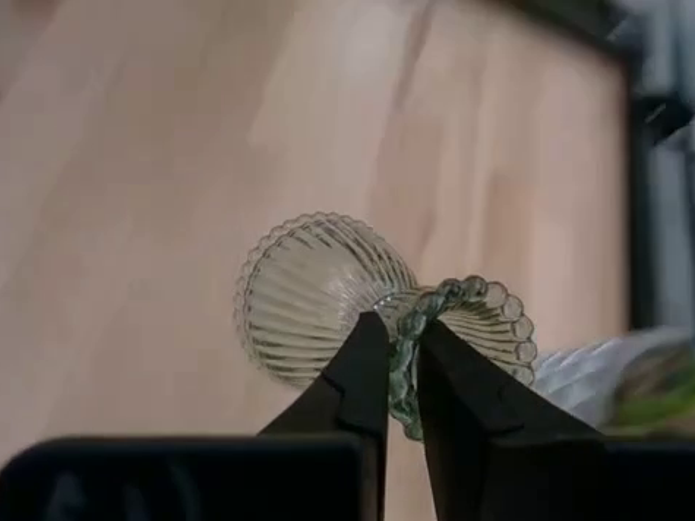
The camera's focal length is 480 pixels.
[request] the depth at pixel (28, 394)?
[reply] Roughly 9.6 inches.
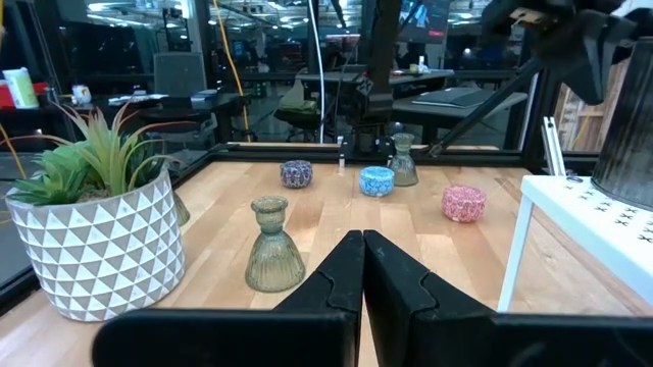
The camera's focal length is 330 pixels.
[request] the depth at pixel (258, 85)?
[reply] Roughly 133.2 inches.
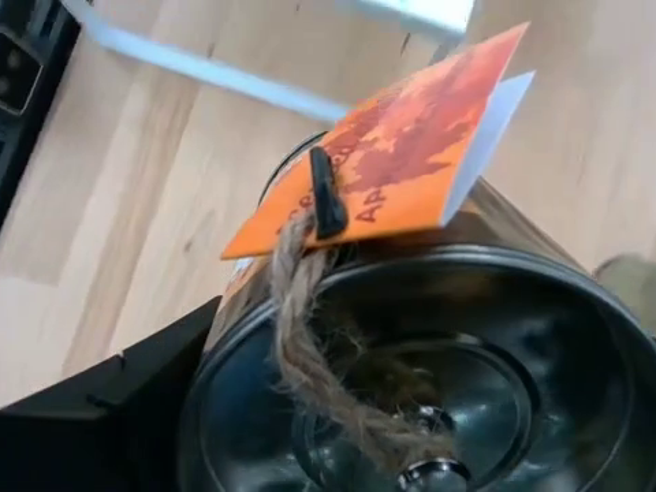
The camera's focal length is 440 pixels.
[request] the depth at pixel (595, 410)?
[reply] Roughly 3.0 inches.
